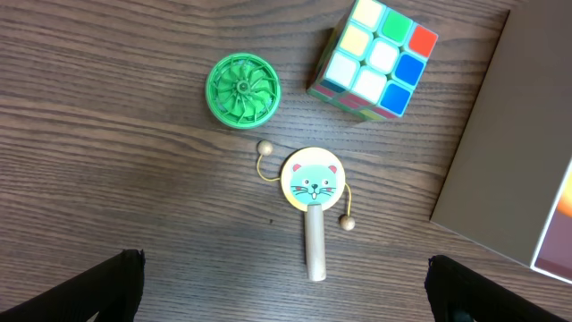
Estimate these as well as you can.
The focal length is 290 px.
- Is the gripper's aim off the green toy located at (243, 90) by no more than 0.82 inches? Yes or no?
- No.
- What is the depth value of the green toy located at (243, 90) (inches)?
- Relative to the camera, the green toy located at (243, 90) sits at a depth of 7.7 inches.
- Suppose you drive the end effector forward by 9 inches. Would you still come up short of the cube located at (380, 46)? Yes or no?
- No.
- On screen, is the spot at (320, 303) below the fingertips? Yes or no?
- Yes.
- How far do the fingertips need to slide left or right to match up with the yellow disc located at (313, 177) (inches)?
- I need to move sideways to line up with the yellow disc located at (313, 177), and the move is 0.8 inches to the right.
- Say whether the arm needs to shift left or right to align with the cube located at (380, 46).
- To bring the tool in line with the cube located at (380, 46), nudge it right.
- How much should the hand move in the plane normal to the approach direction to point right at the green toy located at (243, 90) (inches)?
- The alignment correction needed for the green toy located at (243, 90) in the tool frame is 1.2 inches to the left and 1.1 inches up.
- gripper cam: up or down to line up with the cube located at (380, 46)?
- From the wrist cam's viewpoint, getting the tool on the cube located at (380, 46) means going up.
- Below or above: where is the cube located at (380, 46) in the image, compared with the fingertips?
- In the image, the cube located at (380, 46) is above the fingertips.
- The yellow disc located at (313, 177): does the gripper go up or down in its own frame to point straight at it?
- In the gripper's frame, pointing straight at the yellow disc located at (313, 177) requires the gripper to move down.
